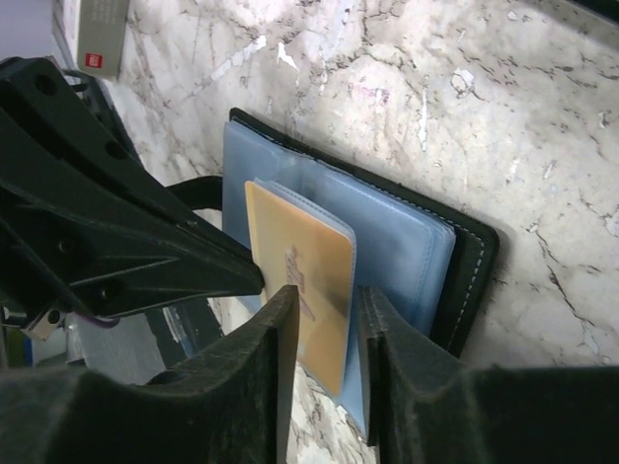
Operator: What's the spacing between the jaw tips and the gold-tan card located at (303, 251)?
Robot: 1.8 cm
Operator: Lateral offset, tool tip to the box located at (85, 19)?
(A) left 20.2 cm
(B) right 20.2 cm
Robot: A
Operator: How far to go forward till I'm level with the box located at (85, 19)?
(A) 27.6 cm
(B) 14.1 cm
Robot: A
